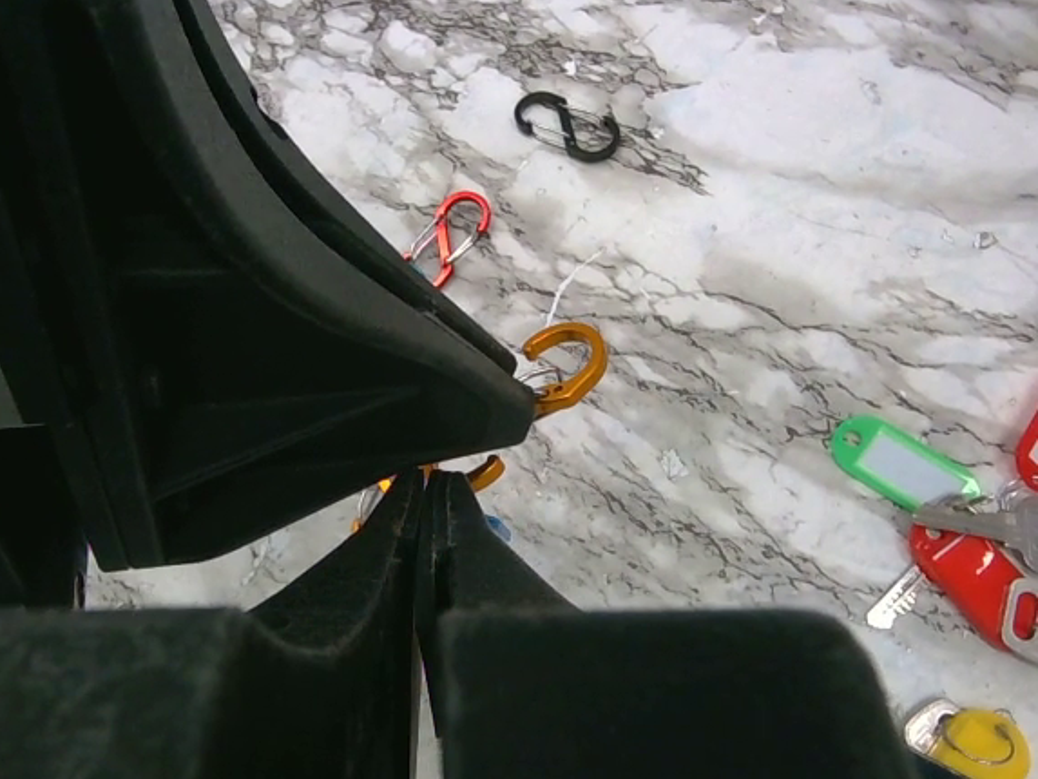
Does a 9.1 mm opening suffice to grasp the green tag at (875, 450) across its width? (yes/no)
No
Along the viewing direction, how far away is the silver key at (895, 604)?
225 mm
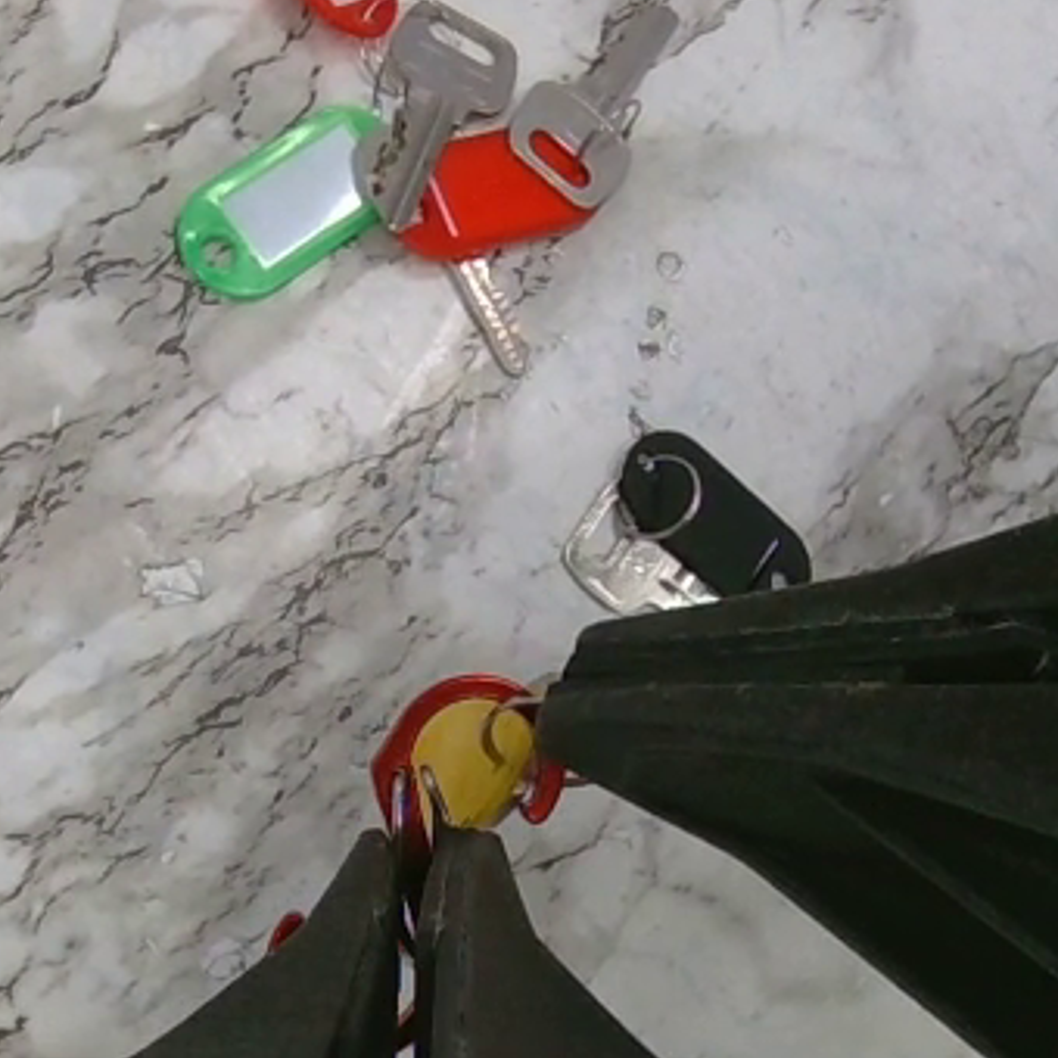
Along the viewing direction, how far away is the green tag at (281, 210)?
226 mm
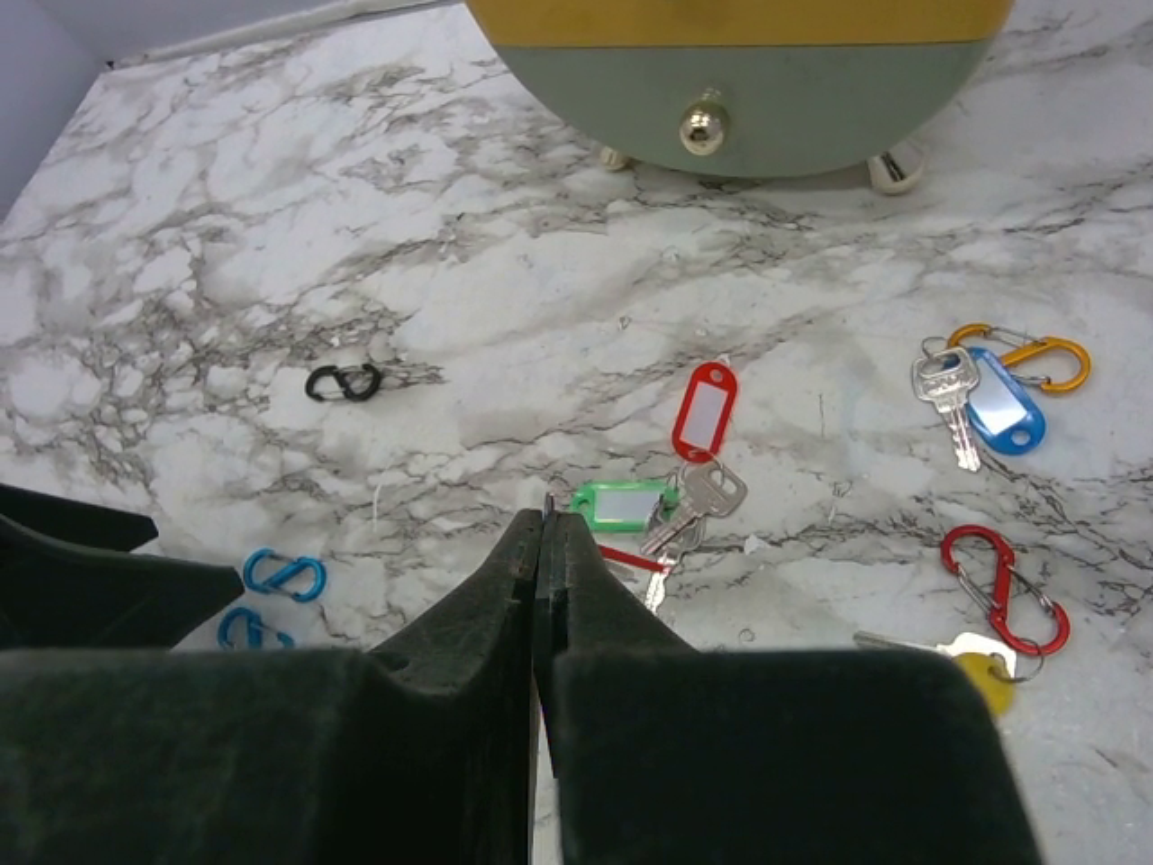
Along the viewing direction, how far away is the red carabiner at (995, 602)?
247 mm
